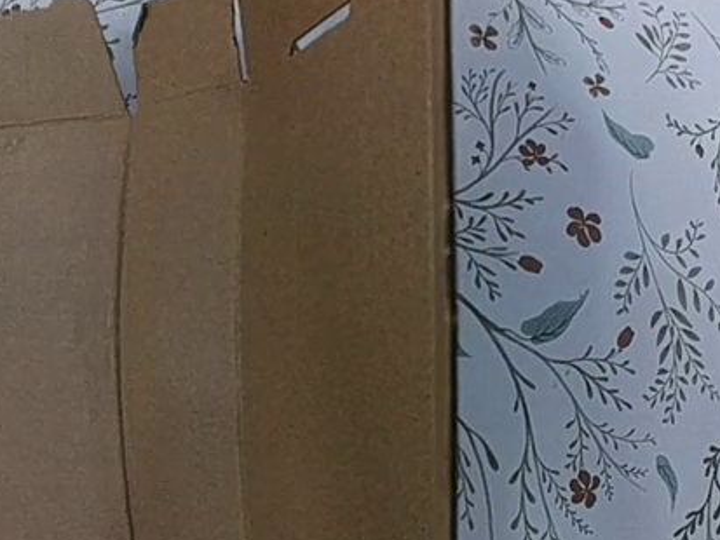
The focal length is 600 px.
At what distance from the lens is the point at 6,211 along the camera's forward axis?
0.608 feet

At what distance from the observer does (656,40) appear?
9.88 inches

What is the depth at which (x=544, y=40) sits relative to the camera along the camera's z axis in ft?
0.802

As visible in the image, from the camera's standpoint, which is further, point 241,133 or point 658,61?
point 658,61

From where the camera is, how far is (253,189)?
18.0cm

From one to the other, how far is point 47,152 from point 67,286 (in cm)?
4.8

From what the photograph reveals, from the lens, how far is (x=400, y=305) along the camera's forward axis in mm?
109

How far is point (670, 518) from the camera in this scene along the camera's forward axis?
0.205 meters

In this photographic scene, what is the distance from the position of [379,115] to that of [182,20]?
11.3 centimetres

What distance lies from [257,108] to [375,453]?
11.4 centimetres

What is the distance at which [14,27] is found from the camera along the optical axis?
0.608ft

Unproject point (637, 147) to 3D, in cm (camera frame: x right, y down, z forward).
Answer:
(11.9, -5.6, 23.7)

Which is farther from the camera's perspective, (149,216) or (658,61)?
(658,61)

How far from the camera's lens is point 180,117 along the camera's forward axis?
0.194 m

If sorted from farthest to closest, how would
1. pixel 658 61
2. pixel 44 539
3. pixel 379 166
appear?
pixel 658 61, pixel 44 539, pixel 379 166

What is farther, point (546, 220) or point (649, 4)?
point (649, 4)

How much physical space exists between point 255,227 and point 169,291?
3.9cm

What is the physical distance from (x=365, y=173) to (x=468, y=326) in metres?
0.108

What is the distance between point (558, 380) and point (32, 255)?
0.649ft

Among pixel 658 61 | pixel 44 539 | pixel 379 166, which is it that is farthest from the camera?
pixel 658 61

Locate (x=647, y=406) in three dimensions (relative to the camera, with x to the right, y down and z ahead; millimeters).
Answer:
(115, 54, 214)

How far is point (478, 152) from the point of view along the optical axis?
0.231 metres

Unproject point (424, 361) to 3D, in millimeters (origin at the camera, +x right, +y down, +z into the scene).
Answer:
(11, 16, 100)
